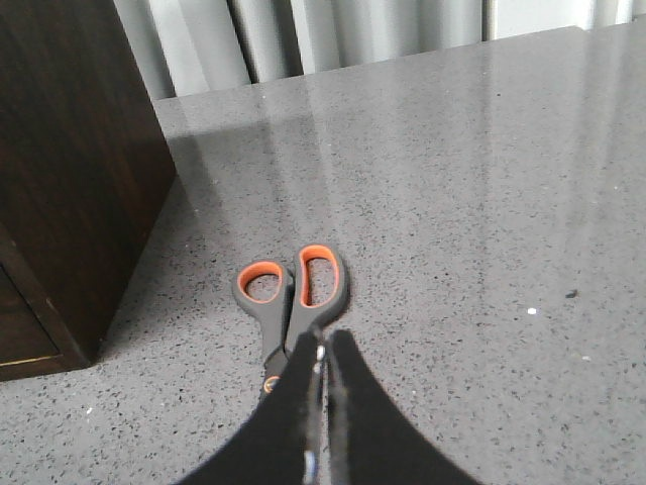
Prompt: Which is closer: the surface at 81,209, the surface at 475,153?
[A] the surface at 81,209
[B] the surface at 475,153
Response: A

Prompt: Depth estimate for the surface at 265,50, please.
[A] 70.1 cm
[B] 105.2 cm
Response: A

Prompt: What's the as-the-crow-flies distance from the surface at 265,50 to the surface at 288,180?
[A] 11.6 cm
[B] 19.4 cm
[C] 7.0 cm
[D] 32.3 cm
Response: D

